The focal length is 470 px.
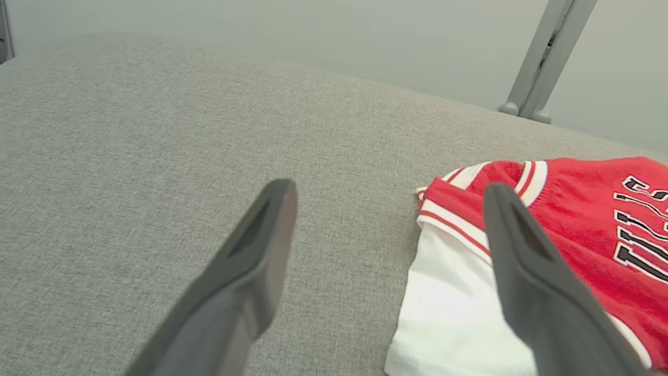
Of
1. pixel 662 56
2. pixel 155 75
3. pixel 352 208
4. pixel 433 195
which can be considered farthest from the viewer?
pixel 662 56

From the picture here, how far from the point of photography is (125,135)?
34.7cm

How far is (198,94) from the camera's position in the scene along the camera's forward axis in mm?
410

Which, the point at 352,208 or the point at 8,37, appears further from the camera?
the point at 8,37

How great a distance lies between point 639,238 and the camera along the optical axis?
12.61 inches

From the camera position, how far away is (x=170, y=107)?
1.269 ft

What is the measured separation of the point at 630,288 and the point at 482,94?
655 millimetres

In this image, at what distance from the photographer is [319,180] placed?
1.106 ft

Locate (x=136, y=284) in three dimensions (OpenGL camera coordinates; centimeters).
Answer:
(-10.1, -4.9, -25.2)

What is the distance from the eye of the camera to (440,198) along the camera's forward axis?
286 mm

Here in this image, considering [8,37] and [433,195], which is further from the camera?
[8,37]

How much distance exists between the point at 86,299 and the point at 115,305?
0.048ft

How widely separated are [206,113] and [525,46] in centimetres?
65.9

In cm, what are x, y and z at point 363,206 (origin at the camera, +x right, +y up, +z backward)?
(2.1, -1.2, -32.3)

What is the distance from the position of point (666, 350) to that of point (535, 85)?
704mm

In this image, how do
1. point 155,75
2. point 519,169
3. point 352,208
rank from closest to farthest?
point 352,208, point 519,169, point 155,75

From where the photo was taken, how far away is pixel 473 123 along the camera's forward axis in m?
0.47

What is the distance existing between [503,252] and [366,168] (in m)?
0.27

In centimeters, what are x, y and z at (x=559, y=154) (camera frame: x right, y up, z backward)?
(22.4, 3.4, -44.6)

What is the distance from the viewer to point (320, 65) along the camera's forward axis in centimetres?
88.6

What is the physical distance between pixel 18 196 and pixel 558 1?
0.82 meters

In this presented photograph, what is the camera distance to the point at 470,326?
0.828ft

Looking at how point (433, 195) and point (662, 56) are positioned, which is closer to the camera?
point (433, 195)
